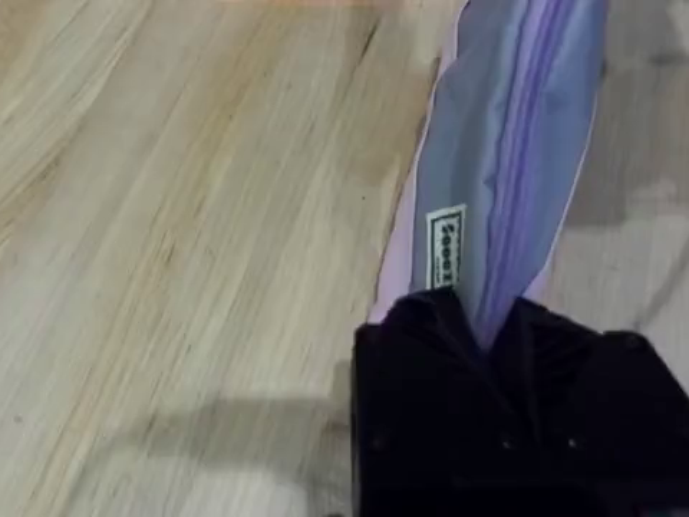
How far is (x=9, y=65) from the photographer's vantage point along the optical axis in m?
0.31

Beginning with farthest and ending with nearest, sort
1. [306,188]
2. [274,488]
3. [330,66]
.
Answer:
1. [330,66]
2. [306,188]
3. [274,488]

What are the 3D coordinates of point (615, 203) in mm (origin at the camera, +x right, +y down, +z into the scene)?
(147, -30, 285)

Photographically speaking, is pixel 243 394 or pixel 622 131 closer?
pixel 243 394

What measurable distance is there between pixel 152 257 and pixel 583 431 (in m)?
0.22

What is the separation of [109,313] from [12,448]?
7.3 cm

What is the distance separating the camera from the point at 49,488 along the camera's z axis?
232mm

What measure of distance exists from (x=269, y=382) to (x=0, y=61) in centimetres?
25.3

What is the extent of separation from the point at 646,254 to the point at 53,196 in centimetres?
31.7

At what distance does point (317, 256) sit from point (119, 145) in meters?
0.13

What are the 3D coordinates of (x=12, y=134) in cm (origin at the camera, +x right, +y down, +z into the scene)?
(-18.8, -7.0, 29.4)

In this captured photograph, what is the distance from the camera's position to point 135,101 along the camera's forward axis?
30.3 centimetres

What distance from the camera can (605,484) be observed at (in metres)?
0.09

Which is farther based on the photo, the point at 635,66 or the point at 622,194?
the point at 635,66

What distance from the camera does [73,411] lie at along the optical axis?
243 mm

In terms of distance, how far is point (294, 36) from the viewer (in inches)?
12.62

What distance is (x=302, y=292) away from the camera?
0.27m

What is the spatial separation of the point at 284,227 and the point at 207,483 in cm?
12.9

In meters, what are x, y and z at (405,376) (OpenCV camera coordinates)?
(0.015, 0.030, 0.130)

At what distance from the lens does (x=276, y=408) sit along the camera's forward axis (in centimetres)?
24.5

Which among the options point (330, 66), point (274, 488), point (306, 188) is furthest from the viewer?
point (330, 66)

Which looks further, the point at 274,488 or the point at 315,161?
the point at 315,161

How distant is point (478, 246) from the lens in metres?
0.18
